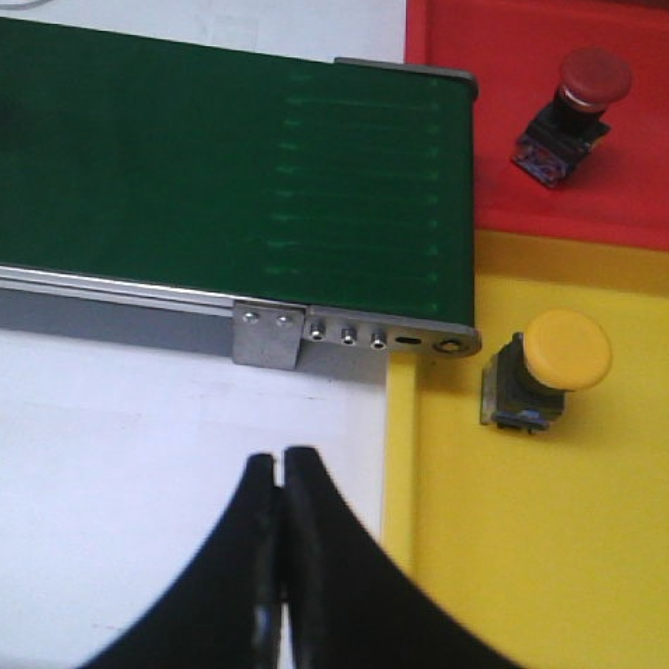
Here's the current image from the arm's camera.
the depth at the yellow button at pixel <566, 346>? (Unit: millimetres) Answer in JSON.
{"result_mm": 301}
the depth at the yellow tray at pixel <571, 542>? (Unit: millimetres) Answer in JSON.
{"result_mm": 336}
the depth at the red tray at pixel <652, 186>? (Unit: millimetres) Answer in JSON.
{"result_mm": 436}
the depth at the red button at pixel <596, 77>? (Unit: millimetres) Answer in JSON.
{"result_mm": 370}
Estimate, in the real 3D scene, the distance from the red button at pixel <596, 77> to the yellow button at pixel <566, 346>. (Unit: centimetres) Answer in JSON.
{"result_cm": 16.3}
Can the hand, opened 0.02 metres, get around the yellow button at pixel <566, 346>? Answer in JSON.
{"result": false}
